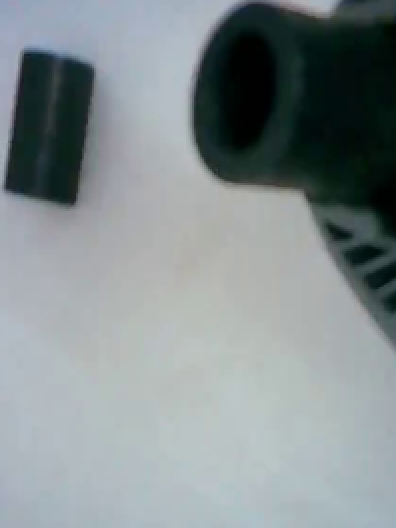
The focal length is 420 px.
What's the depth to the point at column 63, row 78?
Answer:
0.200 metres
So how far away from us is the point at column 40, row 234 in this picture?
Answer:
0.209 metres
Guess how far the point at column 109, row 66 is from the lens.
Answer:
0.228 metres
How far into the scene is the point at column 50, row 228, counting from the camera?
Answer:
0.212 metres
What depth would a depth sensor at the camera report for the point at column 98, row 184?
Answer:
0.225 metres
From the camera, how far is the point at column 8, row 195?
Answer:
0.201 metres
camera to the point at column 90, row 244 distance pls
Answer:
0.223 metres
